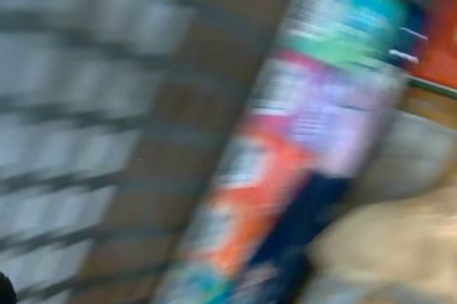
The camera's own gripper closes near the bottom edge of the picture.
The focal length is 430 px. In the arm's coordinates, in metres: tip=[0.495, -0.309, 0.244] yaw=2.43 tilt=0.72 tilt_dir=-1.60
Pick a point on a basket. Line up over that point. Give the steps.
Basket: at (101, 12)
Spot straight below the gripper: (391, 227)
Error right in the image ≈ -0.101 m
Error up in the image ≈ 0.099 m
Image right, in the arm's axes = (cos(yaw), sin(yaw)) = (cos(2.43), sin(2.43)) = (-0.757, 0.653)
Image up, in the arm's axes = (-sin(yaw), cos(yaw)) = (-0.653, -0.757)
Move = error right × image right + error up × image up = -0.101 × (-0.757, 0.653) + 0.099 × (-0.653, -0.757) = (0.012, -0.141) m
New position = tip + move = (0.495, -0.309) + (0.012, -0.141) = (0.507, -0.450) m
Distance to move = √(0.012² + (-0.141)²) = 0.142 m
Lined up to begin with (within 0.02 m)? 0.142 ≥ 0.02, so no
